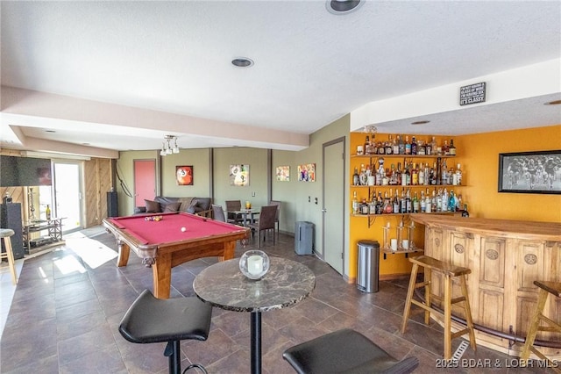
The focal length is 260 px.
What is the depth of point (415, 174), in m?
3.879
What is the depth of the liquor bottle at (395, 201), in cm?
382.6
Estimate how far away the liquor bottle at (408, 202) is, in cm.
385.4
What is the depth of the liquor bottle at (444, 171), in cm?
397.5
